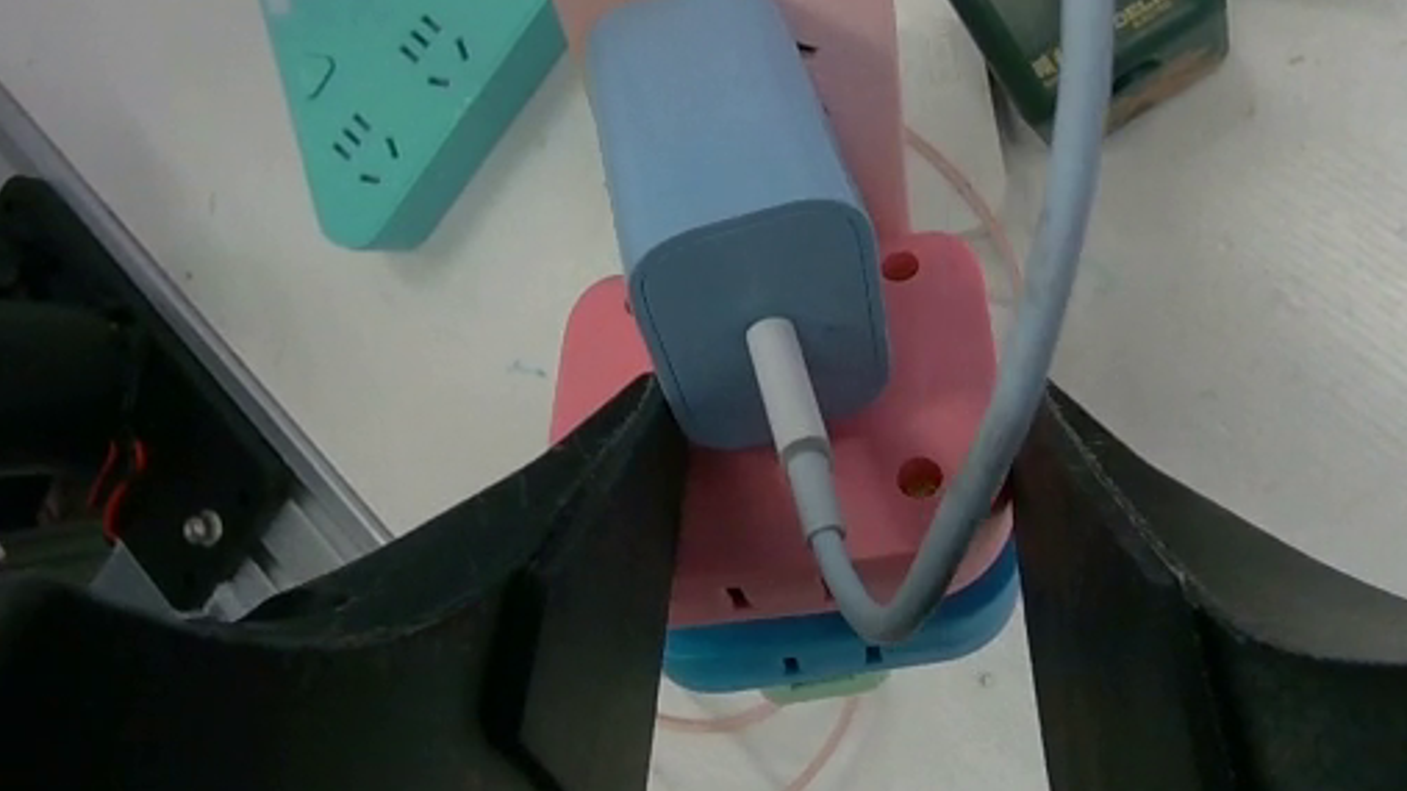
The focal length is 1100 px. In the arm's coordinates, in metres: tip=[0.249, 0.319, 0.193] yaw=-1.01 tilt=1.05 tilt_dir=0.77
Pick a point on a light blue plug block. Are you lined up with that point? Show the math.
Light blue plug block: pixel (739, 217)
Going straight down, the gripper lands at: (847, 401)
Gap right in the image ~ 0.004 m
Gap up in the image ~ 0.018 m
Image right, in the arm's axes = (cos(yaw), sin(yaw)) = (cos(-1.01), sin(-1.01)) = (0.532, -0.847)
Image up, in the arm's axes = (-sin(yaw), cos(yaw)) = (0.847, 0.532)
Move = gap right * image right + gap up * image up = 0.004 * (0.532, -0.847) + 0.018 * (0.847, 0.532) = (0.017, 0.006) m
Target = tip + move = (0.249, 0.319) + (0.017, 0.006) = (0.266, 0.325) m
Length of the move = sqrt(0.017**2 + 0.006**2) = 0.018 m
Lined up (within 0.02 m)? 0.018 < 0.02, so yes
